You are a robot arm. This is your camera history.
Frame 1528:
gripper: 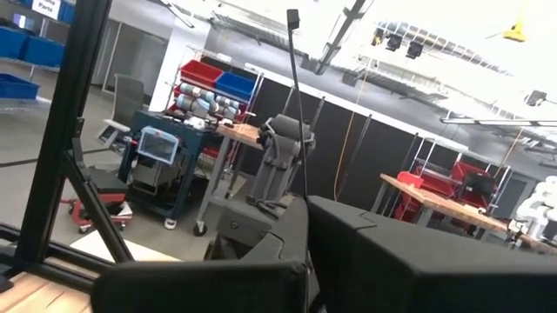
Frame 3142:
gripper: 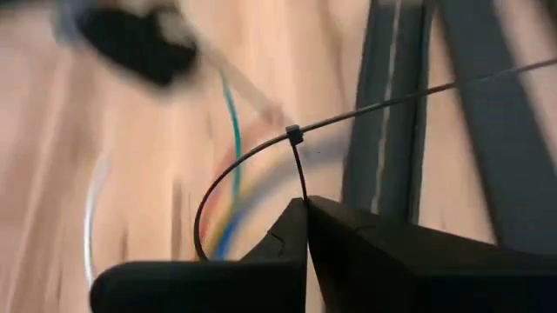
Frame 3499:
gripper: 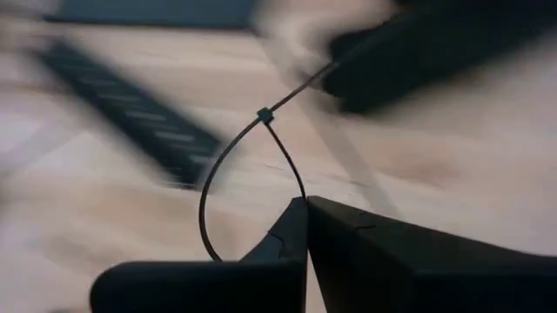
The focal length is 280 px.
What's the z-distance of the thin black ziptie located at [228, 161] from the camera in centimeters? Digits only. 24
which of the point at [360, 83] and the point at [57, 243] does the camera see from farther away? point at [57, 243]
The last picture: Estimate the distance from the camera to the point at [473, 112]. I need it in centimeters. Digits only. 18
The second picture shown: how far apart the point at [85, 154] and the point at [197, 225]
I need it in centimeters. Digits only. 17
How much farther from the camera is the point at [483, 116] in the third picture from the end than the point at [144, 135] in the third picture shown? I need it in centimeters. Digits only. 422
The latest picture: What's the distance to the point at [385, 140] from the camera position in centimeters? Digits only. 20
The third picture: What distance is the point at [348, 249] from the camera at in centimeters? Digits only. 7
